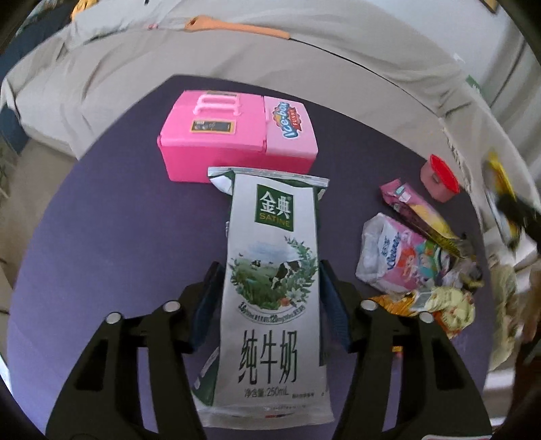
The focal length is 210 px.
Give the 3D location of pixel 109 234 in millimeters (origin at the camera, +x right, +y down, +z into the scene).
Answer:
(-114, 13, 116)

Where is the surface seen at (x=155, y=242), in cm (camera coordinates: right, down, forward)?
(-7.6, 1.7, 12.3)

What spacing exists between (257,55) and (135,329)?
53.0 cm

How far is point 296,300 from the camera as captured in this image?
0.097 meters

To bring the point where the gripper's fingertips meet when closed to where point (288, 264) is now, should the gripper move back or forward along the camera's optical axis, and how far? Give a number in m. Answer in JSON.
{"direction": "back", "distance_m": 0.026}

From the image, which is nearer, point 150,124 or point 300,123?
point 300,123

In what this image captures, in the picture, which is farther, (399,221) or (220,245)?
(399,221)

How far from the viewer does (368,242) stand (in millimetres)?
147

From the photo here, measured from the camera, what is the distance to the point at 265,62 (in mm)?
367

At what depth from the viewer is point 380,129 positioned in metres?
0.329

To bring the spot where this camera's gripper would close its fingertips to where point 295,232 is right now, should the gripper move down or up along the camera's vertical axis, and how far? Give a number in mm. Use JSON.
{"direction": "up", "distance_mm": 26}

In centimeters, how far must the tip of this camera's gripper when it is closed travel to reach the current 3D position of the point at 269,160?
7.3

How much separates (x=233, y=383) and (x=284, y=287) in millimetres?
54

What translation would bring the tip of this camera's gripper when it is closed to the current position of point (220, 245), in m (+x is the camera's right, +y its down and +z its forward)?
(-0.032, -0.016, 0.003)

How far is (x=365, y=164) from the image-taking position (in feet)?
0.697

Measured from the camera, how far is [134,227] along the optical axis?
0.406ft

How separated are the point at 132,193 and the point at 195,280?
0.086 metres

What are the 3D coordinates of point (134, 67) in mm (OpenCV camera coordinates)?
(-341, -376, 339)

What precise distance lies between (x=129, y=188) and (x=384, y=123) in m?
0.437

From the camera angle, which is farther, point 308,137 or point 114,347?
point 308,137

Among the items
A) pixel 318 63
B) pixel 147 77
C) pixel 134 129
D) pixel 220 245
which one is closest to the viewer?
pixel 220 245

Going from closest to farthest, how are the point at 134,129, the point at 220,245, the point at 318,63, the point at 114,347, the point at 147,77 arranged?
the point at 114,347, the point at 220,245, the point at 134,129, the point at 147,77, the point at 318,63

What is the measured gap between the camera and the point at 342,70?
17.22 inches

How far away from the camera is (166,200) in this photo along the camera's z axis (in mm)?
140

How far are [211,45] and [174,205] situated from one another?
0.521 metres

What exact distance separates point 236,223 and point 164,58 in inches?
20.94

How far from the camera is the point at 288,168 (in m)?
0.146
